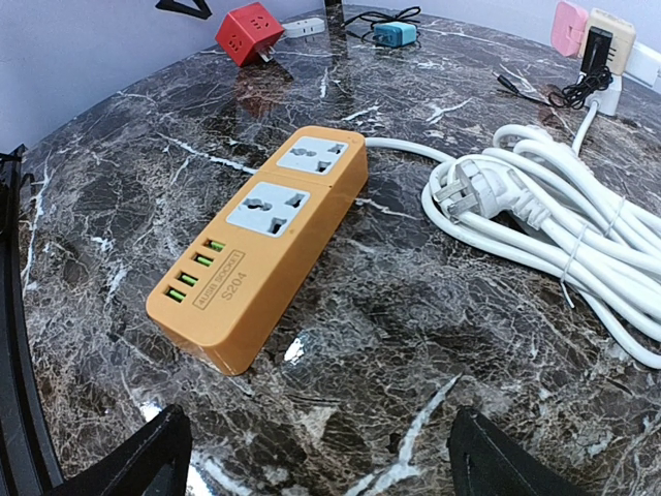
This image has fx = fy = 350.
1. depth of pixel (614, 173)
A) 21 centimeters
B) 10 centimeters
A)
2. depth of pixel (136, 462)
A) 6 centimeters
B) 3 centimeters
A)
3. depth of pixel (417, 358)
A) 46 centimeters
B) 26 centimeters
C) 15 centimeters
C)
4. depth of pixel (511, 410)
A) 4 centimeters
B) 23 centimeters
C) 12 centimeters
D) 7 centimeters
C)
